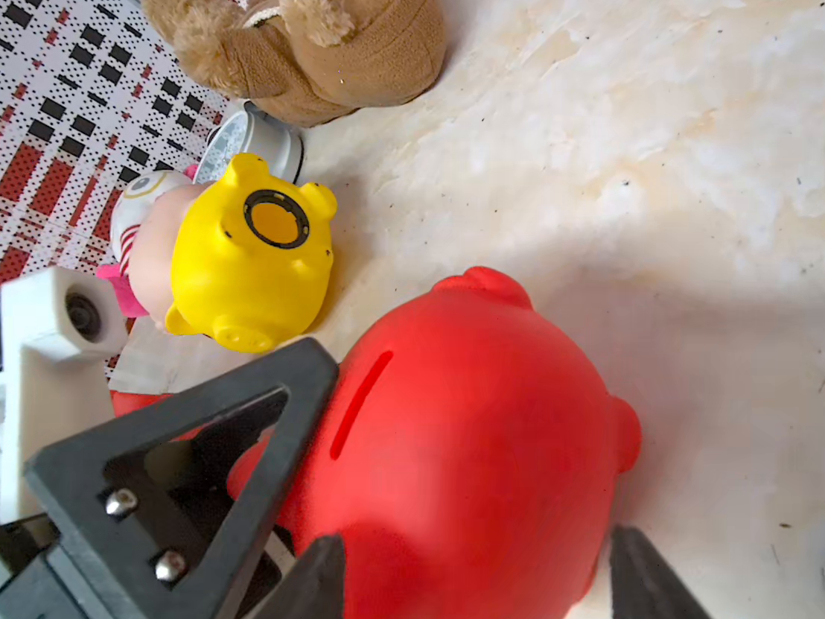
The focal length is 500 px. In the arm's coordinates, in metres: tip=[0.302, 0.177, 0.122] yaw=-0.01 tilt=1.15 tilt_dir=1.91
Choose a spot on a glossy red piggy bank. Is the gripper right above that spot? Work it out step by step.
Glossy red piggy bank: pixel (470, 440)
Where the gripper would land: (674, 604)
Error right in the image: about -0.010 m
Error up in the image: about 0.030 m
Image right, in the arm's axes = (cos(yaw), sin(yaw)) = (cos(-0.01), sin(-0.01)) = (1.000, -0.010)
Image up, in the arm's axes = (-sin(yaw), cos(yaw)) = (0.010, 1.000)
Move = error right * image right + error up * image up = -0.010 * (1.000, -0.010) + 0.030 * (0.010, 1.000) = (-0.010, 0.030) m
New position = tip + move = (0.302, 0.177) + (-0.010, 0.030) = (0.292, 0.207) m
Distance to move = sqrt((-0.010)^2 + 0.030^2) = 0.032 m
Lined up (within 0.02 m)? 0.032 >= 0.02, so no
